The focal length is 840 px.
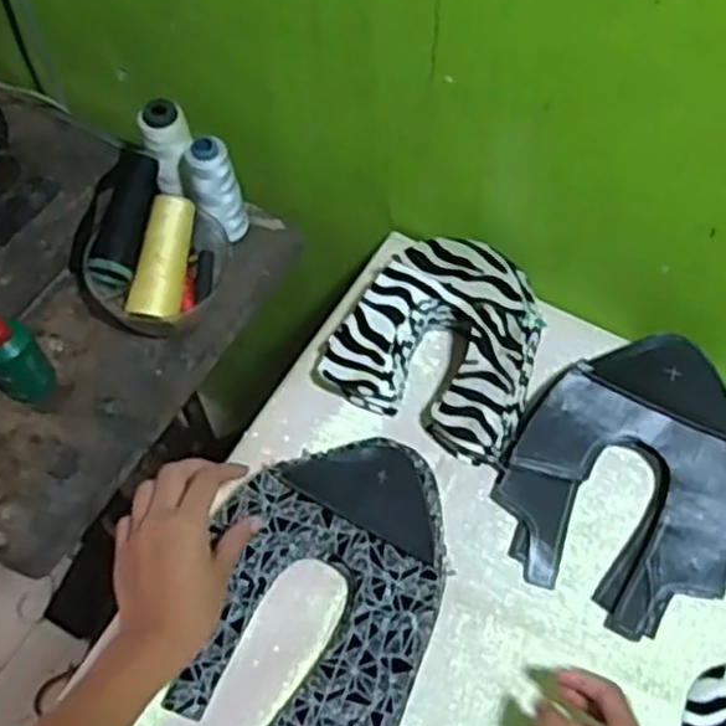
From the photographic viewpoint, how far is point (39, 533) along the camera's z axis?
2.286 feet

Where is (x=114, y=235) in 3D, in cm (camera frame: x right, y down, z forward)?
(-20.8, -10.9, 73.8)

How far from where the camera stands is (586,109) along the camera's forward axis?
582 mm

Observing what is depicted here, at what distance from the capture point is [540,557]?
0.656 metres

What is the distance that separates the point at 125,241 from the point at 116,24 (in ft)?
0.764

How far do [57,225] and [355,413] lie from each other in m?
0.338

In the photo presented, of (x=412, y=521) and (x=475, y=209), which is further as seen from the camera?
(x=475, y=209)

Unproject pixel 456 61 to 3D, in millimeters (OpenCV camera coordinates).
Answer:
(70, -223, 615)

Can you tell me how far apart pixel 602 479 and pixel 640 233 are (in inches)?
8.06

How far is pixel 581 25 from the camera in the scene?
532 millimetres

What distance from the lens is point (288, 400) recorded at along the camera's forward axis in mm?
724

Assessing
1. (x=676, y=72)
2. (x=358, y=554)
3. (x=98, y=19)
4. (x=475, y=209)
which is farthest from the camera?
(x=98, y=19)

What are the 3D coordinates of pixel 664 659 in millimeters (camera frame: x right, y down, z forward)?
(227, 222, 617)

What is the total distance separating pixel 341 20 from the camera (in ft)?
2.123

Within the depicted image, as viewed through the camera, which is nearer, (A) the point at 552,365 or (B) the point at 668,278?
(B) the point at 668,278

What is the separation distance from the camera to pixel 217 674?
62.0 cm

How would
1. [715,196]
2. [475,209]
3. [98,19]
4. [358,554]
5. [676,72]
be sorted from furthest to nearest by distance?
[98,19] → [475,209] → [358,554] → [715,196] → [676,72]

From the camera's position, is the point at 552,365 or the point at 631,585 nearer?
the point at 631,585

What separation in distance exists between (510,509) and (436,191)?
0.943 feet

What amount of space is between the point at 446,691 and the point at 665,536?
0.679 ft

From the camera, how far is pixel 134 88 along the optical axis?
0.883 metres

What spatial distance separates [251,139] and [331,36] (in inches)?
8.06

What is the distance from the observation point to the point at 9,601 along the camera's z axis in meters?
1.400
